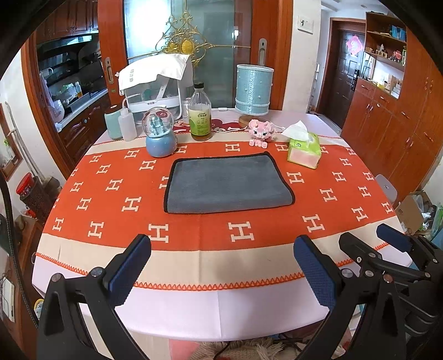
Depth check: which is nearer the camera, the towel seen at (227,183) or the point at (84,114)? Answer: The towel seen at (227,183).
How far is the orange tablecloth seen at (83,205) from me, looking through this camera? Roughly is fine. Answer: 37 centimetres.
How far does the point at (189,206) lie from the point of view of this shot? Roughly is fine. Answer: 36 centimetres.
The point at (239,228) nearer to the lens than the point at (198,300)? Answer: No.
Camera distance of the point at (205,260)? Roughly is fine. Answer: 30 centimetres.
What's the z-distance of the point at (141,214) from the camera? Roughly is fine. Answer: 37 centimetres.
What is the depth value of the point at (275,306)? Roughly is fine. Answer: 23 centimetres.
